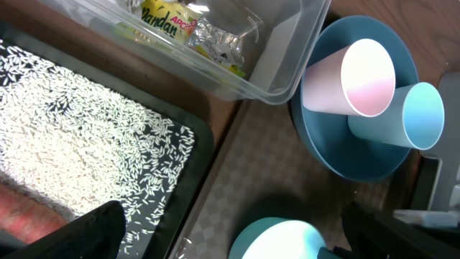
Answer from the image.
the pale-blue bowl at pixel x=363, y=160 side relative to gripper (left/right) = right
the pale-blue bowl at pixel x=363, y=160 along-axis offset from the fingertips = 0.19 metres
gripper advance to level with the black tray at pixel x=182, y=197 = 0.12 metres
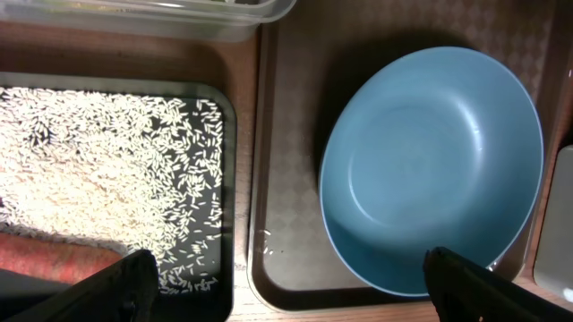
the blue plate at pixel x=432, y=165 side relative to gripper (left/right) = right
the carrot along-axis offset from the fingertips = 0.08 metres
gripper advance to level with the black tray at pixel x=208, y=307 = 0.10 metres
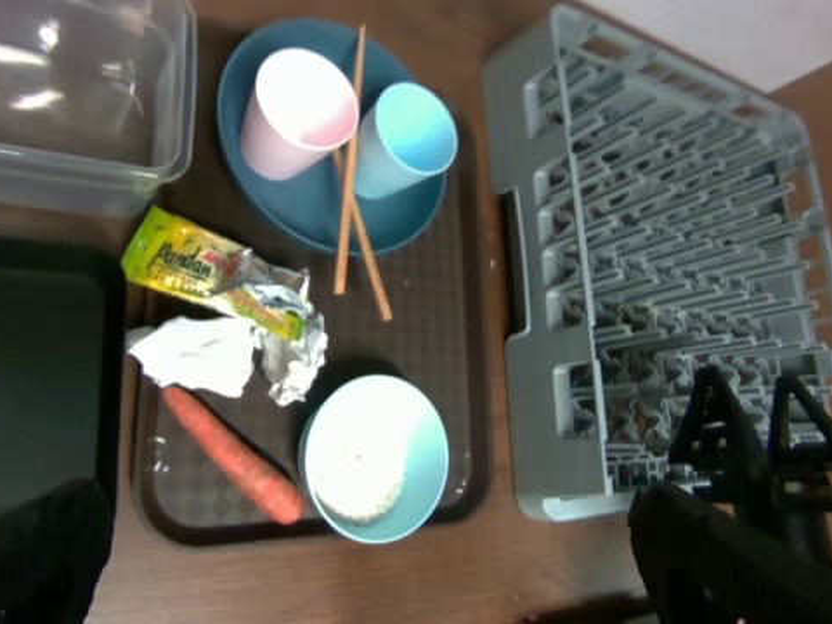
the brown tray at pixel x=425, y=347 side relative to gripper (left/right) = right
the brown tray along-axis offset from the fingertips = 0.37 metres
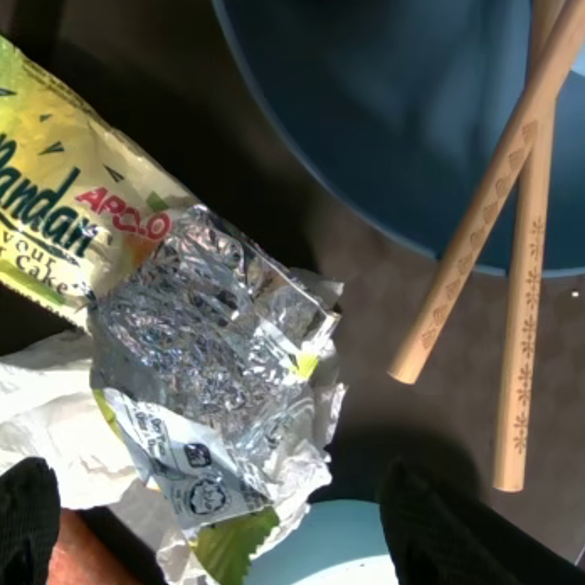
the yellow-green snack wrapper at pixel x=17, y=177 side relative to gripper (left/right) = left
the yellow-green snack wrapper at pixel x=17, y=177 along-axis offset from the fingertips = 0.07 metres
